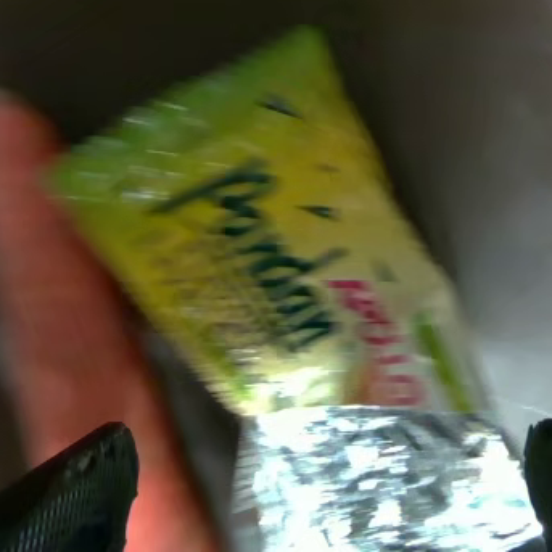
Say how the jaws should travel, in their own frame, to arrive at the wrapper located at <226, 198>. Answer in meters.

The gripper should go 0.020 meters left, 0.039 meters up and 0.025 meters forward.

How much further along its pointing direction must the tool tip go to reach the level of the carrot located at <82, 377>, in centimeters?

1.2 centimeters.

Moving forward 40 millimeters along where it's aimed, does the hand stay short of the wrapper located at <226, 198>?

no

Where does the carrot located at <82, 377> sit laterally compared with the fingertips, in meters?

Looks like 0.049 meters left.

